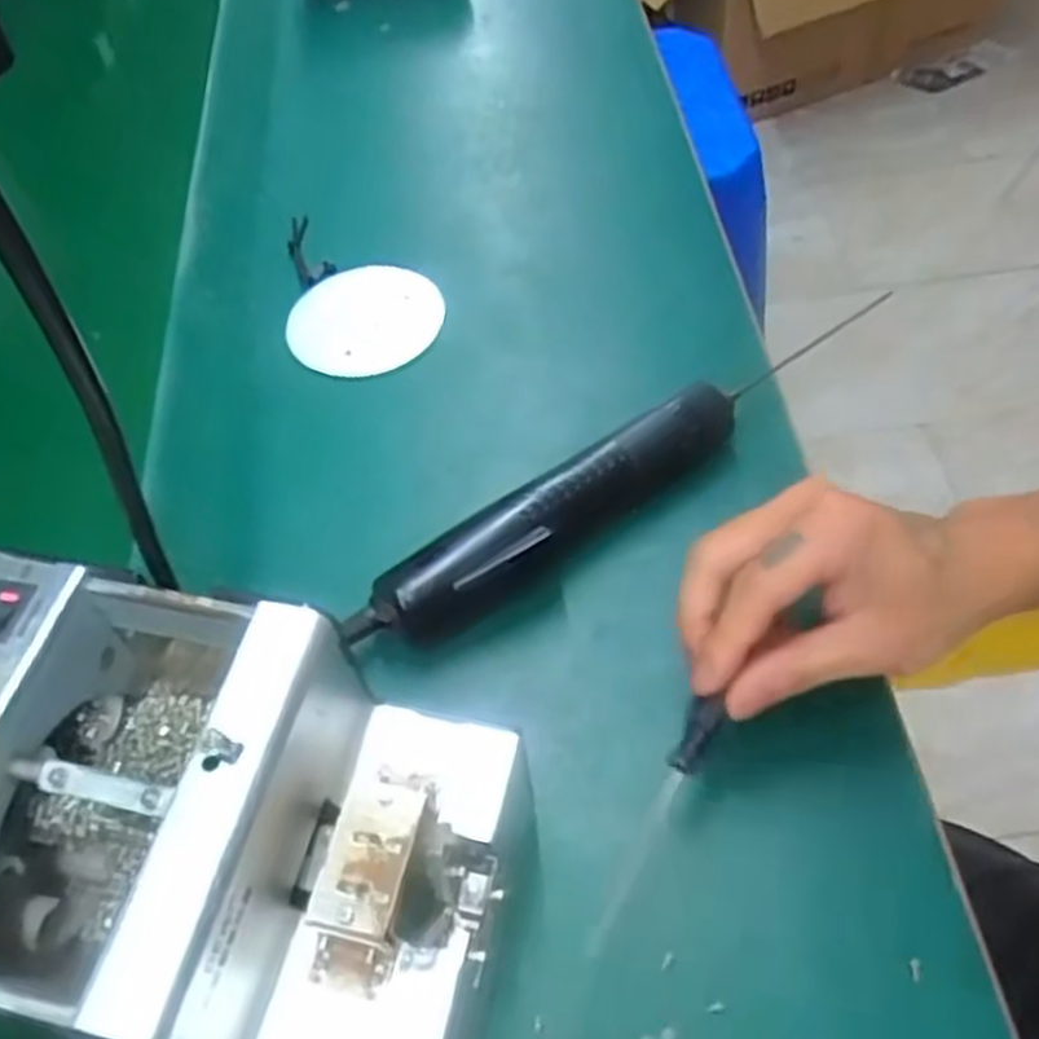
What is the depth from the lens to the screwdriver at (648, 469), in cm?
49.6
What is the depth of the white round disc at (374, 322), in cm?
61.2
